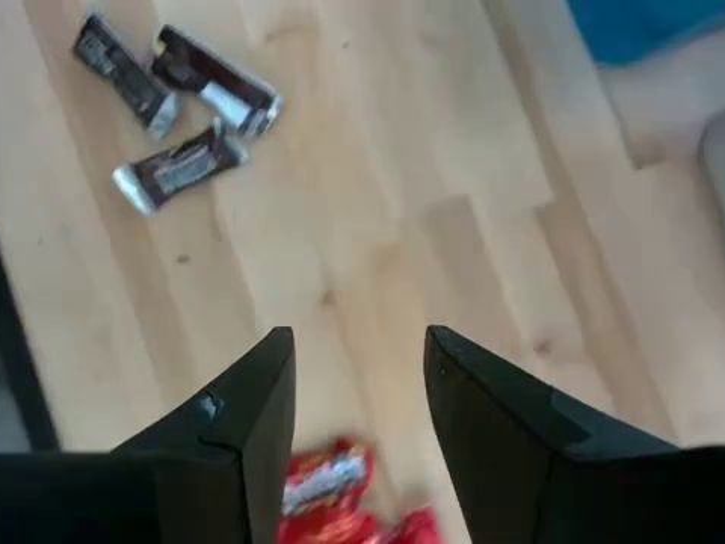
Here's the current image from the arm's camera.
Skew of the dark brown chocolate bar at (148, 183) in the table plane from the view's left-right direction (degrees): 28
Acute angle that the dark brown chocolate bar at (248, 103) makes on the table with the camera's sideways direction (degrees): 36
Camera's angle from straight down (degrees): 2
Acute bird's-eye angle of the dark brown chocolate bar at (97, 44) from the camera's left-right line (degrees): 46
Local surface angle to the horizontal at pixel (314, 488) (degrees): 15
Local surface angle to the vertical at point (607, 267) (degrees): 90
